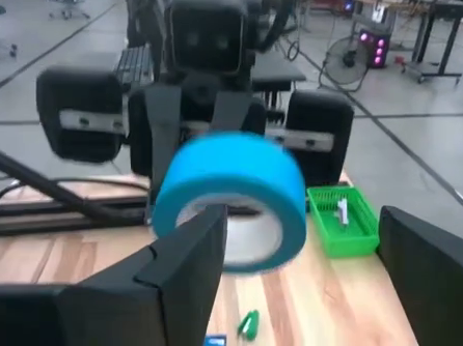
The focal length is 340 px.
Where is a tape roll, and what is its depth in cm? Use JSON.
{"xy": [232, 168], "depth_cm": 11.6}
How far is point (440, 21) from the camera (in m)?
5.009
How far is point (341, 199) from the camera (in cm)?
70.6
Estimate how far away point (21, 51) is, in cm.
414.1
